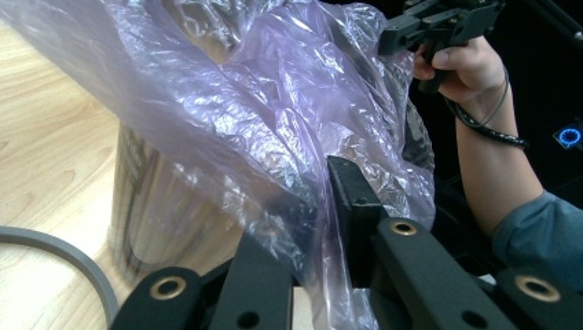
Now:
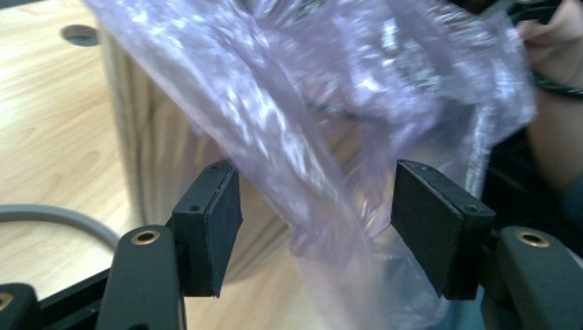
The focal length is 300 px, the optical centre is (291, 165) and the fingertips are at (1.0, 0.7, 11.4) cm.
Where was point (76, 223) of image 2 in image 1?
[49, 247]
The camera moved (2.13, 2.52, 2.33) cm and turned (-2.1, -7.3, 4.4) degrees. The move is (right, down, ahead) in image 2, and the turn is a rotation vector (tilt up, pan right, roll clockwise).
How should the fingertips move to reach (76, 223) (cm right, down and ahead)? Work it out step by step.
Match in image 1: (49, 247)
Lens distortion: small
Corrected for the turn = (49, 247) rotated by (2.1, 7.3, -4.4) degrees = (114, 244)
Shift in x = 114 - 76 = 38 px
Pixels from centre = 114 - 291 = -177 px
Depth = (focal length * move right - pixels from centre * move ahead) / shift = (300 * 2.13 - (-177) * 2.33) / 38 = (639 - (-412.41)) / 38 = 1051.41 / 38 = 27.7 cm
Right of the camera ≈ -20.2 cm
Down from the camera ≈ 5.4 cm
From the fingertips = (right, down, depth) - fingertips = (-20.2, 5.4, 27.7) - (1.0, 0.7, 11.4) = (-21.2, 4.7, 16.3) cm
If I closed now, would that point be between the fingertips? no
